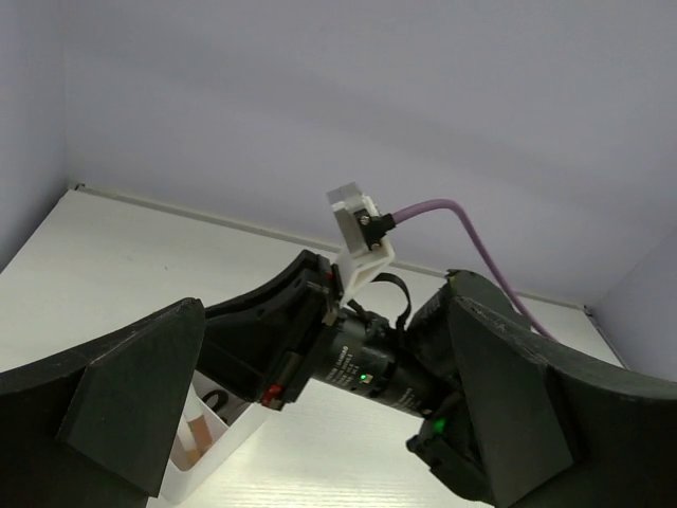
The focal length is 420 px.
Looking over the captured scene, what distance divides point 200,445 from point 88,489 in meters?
0.316

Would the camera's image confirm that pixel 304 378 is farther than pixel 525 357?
Yes

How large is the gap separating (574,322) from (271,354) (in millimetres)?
882

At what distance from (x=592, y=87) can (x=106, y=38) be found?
763mm

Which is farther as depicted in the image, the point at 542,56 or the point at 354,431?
the point at 542,56

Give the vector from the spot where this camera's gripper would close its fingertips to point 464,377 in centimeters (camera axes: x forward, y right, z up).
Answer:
(-1.4, 4.6, -2.2)

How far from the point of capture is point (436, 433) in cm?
28.5

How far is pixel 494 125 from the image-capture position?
2.342 feet

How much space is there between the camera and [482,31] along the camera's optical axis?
24.37 inches

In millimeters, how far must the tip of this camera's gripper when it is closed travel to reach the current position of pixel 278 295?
132

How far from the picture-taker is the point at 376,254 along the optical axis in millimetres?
261

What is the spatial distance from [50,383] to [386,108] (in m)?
0.676

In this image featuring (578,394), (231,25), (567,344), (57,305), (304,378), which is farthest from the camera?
(567,344)

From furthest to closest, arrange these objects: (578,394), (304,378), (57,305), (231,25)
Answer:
(231,25) > (57,305) > (304,378) > (578,394)

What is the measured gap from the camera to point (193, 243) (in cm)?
67.3

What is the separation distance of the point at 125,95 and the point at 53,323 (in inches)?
14.15

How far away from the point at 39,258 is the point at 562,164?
865 millimetres

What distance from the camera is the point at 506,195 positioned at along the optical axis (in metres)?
0.806

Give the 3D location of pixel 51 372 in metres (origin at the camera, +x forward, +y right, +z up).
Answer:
(0.081, -0.058, -0.022)

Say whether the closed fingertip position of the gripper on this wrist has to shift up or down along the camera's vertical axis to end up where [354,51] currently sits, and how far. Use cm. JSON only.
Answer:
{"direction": "up", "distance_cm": 33.1}

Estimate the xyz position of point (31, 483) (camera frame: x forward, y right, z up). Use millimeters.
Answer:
(70, -53, -38)

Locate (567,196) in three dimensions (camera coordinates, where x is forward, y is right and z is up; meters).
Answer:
(0.818, 0.450, 0.127)

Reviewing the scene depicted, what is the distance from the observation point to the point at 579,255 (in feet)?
3.026

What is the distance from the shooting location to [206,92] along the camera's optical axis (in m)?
0.639

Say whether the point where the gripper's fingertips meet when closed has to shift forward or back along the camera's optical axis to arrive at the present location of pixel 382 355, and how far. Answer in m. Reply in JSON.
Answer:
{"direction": "forward", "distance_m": 0.132}

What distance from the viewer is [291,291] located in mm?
266
